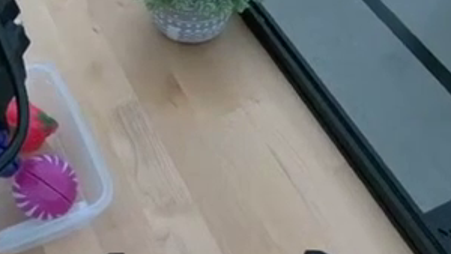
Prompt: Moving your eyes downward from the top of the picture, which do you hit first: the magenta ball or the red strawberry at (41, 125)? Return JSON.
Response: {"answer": "the red strawberry"}

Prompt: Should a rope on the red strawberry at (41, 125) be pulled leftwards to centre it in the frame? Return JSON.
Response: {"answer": "no"}

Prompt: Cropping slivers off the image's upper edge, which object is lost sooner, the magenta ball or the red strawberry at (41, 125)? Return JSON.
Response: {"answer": "the red strawberry"}

